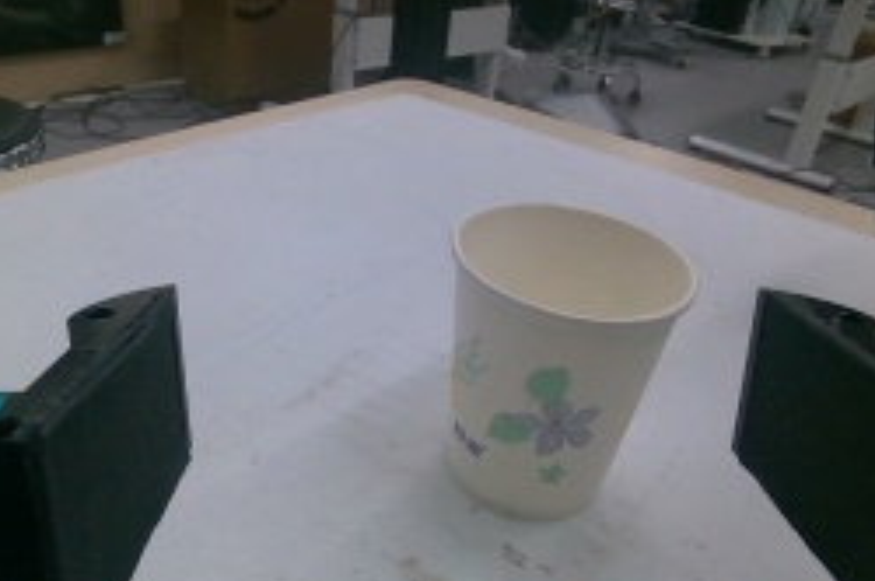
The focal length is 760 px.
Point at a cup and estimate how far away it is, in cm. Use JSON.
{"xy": [572, 281], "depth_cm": 24.7}
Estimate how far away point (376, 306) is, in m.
0.343
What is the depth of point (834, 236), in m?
0.477
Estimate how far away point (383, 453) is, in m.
0.260
